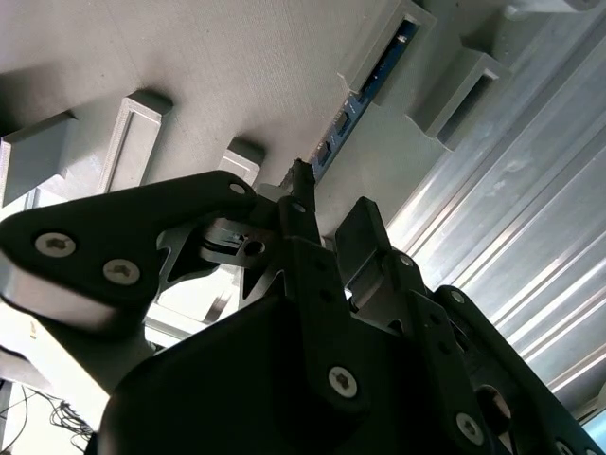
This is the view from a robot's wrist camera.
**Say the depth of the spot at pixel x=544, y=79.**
16.3 cm

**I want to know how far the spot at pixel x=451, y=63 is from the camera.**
15.4 cm

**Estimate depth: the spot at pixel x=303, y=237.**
10.7 cm

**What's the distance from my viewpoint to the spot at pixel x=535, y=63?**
15.9 cm

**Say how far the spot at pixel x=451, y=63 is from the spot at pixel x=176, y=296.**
19.8 cm

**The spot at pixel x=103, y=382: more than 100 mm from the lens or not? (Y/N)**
N

